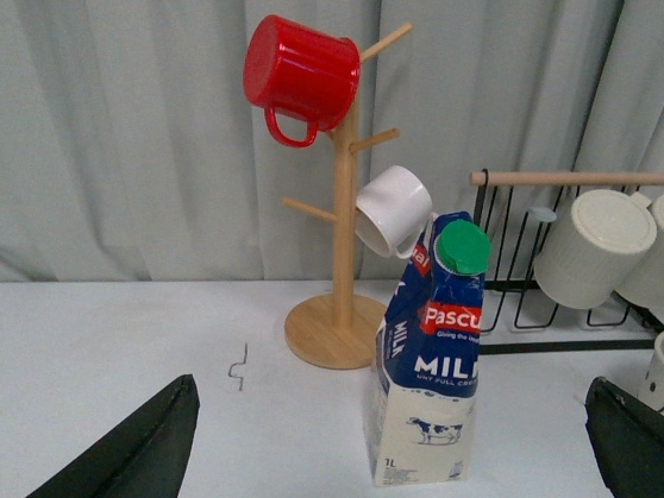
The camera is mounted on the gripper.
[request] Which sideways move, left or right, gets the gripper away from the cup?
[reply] right
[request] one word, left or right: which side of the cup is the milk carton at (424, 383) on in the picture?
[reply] right
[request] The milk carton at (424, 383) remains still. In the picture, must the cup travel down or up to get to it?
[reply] down
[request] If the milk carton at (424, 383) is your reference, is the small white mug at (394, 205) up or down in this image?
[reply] up
